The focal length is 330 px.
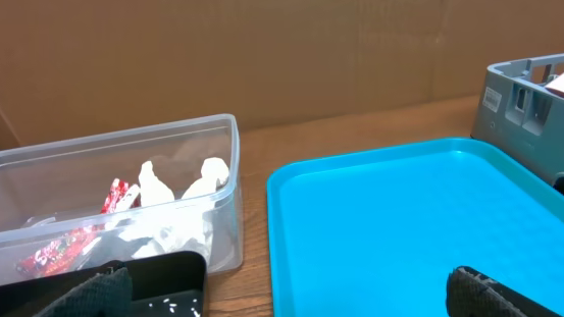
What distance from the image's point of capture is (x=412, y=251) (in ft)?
1.020

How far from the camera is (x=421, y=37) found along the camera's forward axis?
56.5cm

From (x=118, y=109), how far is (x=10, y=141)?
0.216 m

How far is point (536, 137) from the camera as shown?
0.369m

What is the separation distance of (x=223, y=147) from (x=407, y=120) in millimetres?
331

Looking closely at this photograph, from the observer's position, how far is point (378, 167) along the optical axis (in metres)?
0.446

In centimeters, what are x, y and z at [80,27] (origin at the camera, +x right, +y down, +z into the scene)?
(-31.5, -20.6, 52.4)

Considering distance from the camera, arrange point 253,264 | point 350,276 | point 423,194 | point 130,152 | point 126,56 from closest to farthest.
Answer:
point 350,276 → point 253,264 → point 423,194 → point 130,152 → point 126,56

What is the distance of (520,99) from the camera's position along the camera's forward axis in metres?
0.392

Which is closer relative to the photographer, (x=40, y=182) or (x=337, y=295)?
(x=337, y=295)

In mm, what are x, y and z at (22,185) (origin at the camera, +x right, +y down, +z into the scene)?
(-332, 34, 429)

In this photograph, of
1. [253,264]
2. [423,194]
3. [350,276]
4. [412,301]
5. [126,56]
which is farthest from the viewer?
[126,56]

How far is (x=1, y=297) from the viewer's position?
0.286m

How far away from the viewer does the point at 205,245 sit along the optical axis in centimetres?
29.4

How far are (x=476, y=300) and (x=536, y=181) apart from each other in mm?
363

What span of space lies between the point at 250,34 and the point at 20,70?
0.384 meters

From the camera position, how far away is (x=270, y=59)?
0.569 meters

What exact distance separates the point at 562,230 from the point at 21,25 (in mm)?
756

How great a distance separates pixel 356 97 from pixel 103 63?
1.446ft

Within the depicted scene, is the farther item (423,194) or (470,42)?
(470,42)

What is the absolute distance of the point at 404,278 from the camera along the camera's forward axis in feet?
0.934

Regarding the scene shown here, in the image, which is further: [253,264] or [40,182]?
[40,182]

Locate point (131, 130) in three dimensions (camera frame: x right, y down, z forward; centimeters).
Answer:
(-19.0, -3.5, 42.1)
